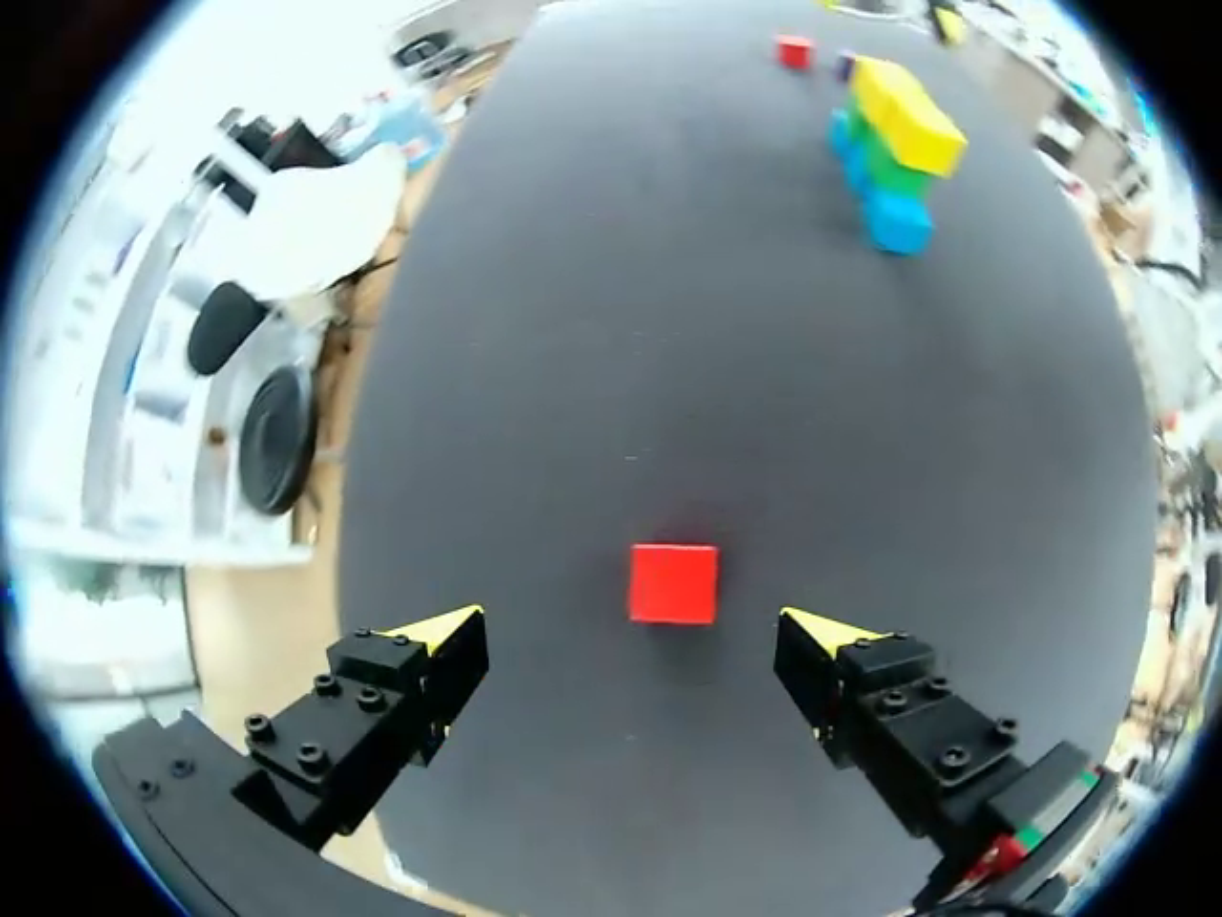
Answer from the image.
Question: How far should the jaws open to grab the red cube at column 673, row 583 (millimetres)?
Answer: around 34mm

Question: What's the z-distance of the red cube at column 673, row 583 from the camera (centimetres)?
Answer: around 14.9cm

